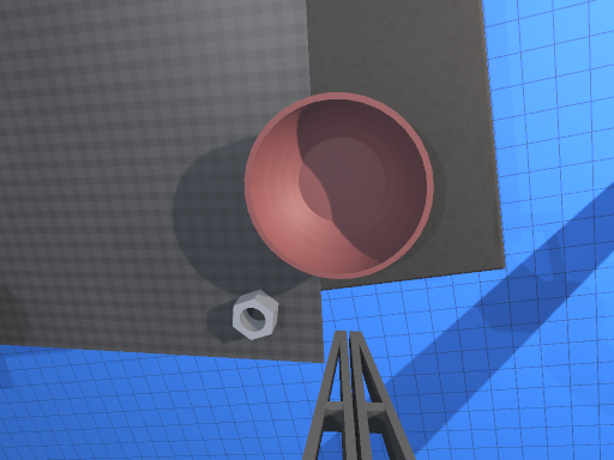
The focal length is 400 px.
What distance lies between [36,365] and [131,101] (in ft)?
4.135

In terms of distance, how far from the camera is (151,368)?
43.64 inches

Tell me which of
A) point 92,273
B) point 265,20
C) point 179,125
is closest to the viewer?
point 265,20

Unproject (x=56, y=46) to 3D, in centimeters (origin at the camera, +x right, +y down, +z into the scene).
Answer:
(-14.6, -10.7, 23.6)

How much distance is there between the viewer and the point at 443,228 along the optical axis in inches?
8.99

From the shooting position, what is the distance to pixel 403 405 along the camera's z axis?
100.3 centimetres

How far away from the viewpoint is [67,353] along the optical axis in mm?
1146

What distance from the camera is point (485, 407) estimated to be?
0.966 meters

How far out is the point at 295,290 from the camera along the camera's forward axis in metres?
0.256

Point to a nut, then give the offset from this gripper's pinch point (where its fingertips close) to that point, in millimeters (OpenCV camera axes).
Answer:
(250, 322), offset (-49, 29, 143)

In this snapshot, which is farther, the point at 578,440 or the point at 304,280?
the point at 578,440

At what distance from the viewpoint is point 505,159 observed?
2.607 ft

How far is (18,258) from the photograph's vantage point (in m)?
0.286

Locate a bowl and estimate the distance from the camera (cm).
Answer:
[338,185], 22.7 cm

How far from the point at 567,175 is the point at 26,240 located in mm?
870

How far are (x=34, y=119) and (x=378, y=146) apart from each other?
0.213 meters

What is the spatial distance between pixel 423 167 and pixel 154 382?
114.4cm

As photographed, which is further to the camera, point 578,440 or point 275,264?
point 578,440

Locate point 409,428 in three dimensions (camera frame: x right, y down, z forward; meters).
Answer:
(0.259, 0.501, 1.020)
